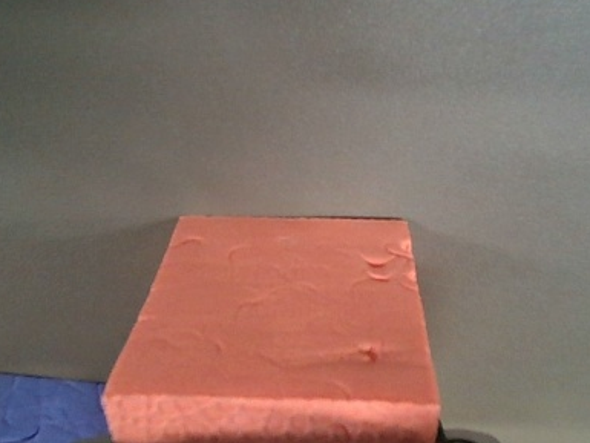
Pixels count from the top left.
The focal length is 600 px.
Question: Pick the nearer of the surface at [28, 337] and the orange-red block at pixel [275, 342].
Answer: The orange-red block at pixel [275, 342].

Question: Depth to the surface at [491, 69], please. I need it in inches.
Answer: Approximately 5.3 inches.

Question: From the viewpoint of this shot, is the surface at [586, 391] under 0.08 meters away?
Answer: No.

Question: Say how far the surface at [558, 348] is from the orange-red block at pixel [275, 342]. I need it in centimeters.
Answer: Approximately 10.5 centimeters.

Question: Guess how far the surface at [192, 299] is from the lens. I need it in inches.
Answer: Approximately 4.9 inches.

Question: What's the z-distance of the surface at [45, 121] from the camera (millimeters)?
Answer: Approximately 147 millimeters.

